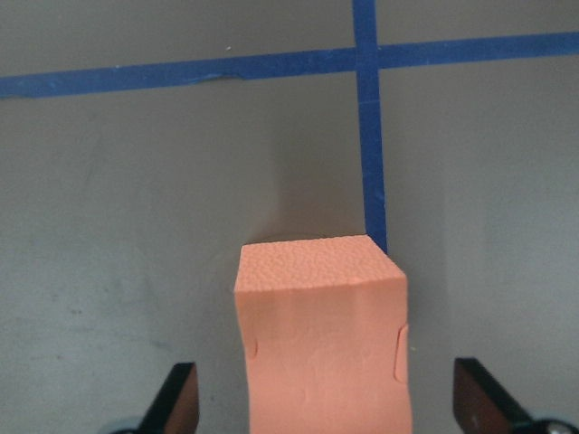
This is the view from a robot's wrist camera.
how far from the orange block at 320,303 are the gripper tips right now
About 1.4 in from the orange block at 320,303.
